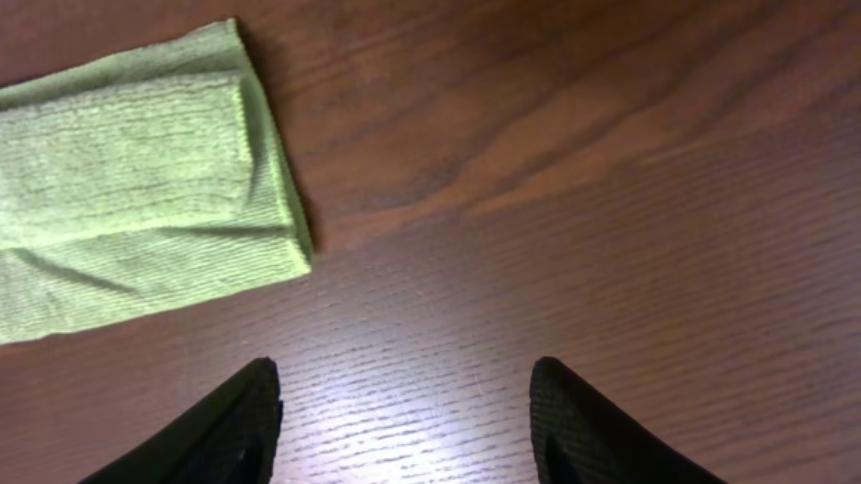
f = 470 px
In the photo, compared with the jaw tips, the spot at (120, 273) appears higher.
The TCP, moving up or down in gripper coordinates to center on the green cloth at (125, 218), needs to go 2.1 centimetres down.
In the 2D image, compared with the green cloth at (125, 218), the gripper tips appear lower.
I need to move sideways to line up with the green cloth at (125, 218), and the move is 13.7 centimetres to the left.
